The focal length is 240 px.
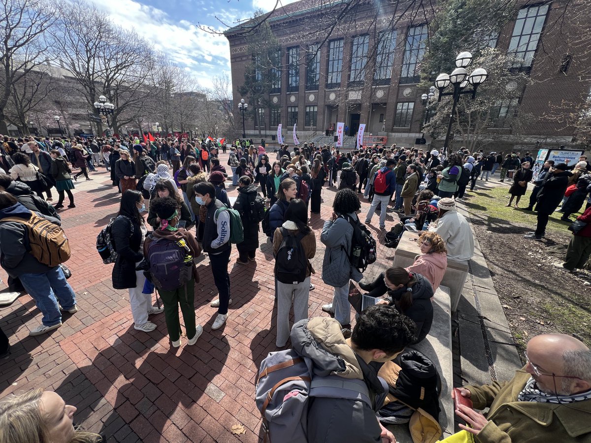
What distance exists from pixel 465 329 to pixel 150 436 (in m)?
4.52

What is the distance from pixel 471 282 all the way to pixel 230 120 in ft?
164

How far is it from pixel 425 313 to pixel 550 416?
1.36 metres

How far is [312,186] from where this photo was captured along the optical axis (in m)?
8.49

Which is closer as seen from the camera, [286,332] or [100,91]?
[286,332]

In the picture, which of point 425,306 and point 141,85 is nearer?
point 425,306

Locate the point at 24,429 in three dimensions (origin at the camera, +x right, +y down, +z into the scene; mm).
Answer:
(-1211, 932, 1077)

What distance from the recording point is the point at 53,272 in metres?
3.58

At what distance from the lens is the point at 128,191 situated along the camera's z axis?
3.11 m

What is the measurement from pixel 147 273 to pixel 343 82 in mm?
34854

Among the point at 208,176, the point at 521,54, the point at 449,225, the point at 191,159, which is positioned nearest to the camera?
the point at 449,225

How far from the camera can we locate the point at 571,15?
5.82m

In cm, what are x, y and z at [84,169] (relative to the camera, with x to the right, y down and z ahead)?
(-1114, -274, 1273)

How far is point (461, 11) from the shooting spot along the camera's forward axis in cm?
755

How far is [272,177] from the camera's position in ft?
26.7

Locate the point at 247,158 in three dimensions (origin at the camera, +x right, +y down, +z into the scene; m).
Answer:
(-2.73, -3.57, 13.70)

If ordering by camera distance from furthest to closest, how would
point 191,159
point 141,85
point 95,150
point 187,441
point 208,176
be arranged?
1. point 141,85
2. point 95,150
3. point 208,176
4. point 191,159
5. point 187,441

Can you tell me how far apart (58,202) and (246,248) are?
8317 millimetres

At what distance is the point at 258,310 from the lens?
4.19 metres

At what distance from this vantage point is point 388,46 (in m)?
4.98

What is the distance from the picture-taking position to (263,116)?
43.6m

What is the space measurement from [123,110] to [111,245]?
33281 millimetres
